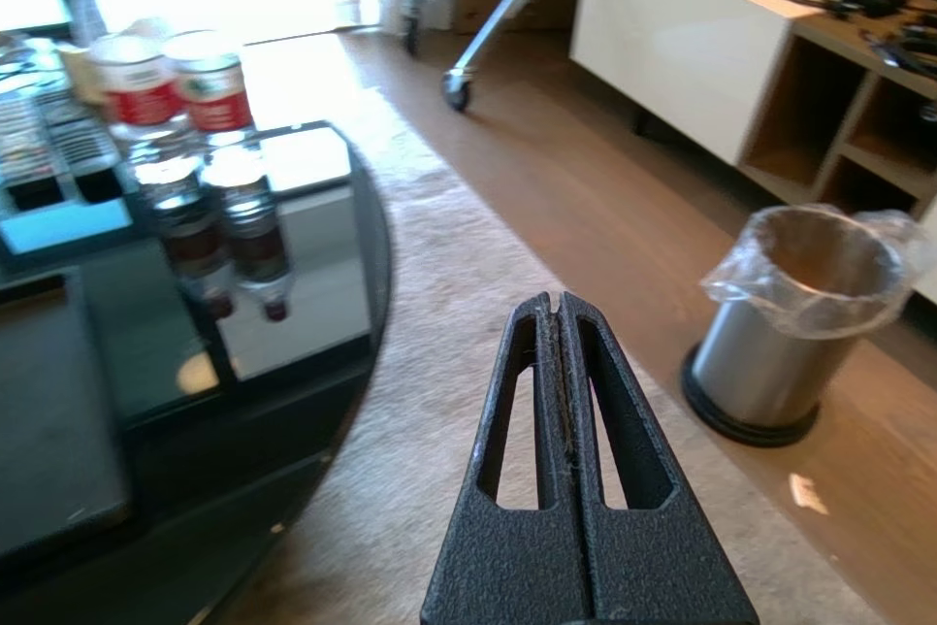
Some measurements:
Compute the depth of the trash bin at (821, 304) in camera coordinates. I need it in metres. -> It's about 0.761 metres away.
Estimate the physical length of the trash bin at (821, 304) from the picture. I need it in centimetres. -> I'd put the trash bin at (821, 304) at 37.5 centimetres.
